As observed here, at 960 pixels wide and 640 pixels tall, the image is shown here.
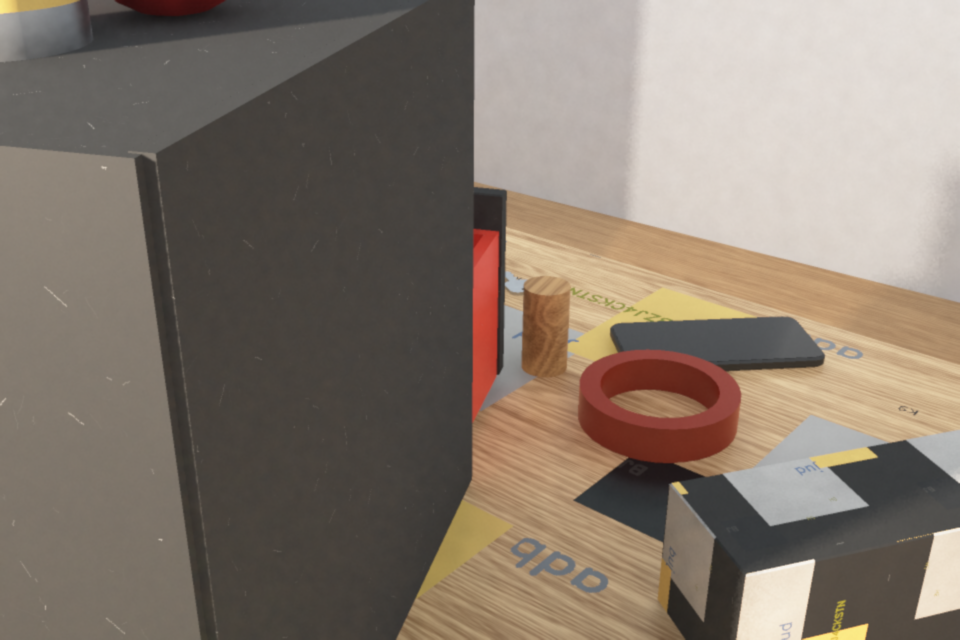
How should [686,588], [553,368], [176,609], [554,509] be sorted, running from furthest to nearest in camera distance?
[553,368]
[554,509]
[686,588]
[176,609]

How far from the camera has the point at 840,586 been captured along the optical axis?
1.555 ft

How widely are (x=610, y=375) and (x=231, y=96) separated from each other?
1.481 ft

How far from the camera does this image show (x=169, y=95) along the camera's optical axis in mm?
308

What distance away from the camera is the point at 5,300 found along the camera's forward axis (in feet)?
0.93

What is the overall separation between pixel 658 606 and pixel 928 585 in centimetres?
12.7

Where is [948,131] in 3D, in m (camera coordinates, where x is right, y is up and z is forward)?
(1.289, 0.519, 2.968)

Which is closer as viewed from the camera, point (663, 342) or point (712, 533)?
point (712, 533)

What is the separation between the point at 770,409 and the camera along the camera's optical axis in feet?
2.35

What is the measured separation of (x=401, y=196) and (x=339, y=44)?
8.8cm

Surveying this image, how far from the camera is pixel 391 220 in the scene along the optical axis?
43.6 centimetres

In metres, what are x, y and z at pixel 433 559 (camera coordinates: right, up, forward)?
(-0.025, -0.127, 0.571)

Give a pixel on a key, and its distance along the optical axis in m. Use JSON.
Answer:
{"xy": [514, 284], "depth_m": 0.885}

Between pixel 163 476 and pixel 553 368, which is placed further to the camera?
pixel 553 368

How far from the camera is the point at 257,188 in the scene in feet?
1.03

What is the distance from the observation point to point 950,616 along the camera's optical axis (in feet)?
1.66

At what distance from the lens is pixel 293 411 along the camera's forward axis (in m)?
0.36

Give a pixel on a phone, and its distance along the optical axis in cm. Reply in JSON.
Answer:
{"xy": [726, 341], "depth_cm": 78.5}

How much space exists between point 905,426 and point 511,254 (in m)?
0.38
